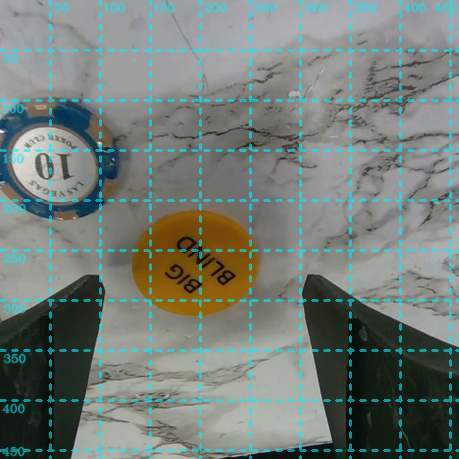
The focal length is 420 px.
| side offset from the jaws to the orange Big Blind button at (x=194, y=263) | 4 millimeters left. |
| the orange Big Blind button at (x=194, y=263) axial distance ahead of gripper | 12 millimeters. |
